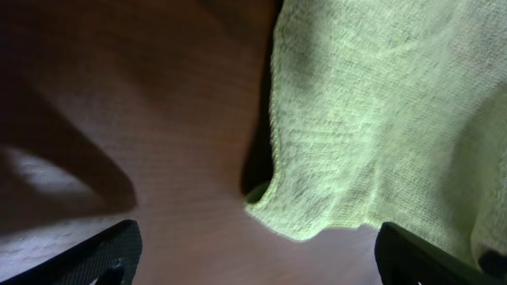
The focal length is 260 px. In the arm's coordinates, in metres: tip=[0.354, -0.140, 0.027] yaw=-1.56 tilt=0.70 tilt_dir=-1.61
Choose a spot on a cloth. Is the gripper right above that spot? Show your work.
Cloth: pixel (388, 111)
Going straight down, the gripper lands at: (199, 182)
Gap right in the picture ≈ 0.147 m
Gap up in the picture ≈ 0.007 m
Picture right, in the arm's axes = (cos(yaw), sin(yaw)) = (cos(-1.56), sin(-1.56)) = (0.011, -1.000)
Picture up, in the arm's axes = (-sin(yaw), cos(yaw)) = (1.000, 0.011)
Move = gap right × picture right + gap up × picture up = 0.147 × (0.011, -1.000) + 0.007 × (1.000, 0.011) = (0.009, -0.147) m
Target = tip + move = (0.354, -0.140) + (0.009, -0.147) = (0.363, -0.287) m
Length of the move = √(0.009² + (-0.147)²) = 0.147 m
Lined up (within 0.02 m)? 0.147 ≥ 0.02, so no
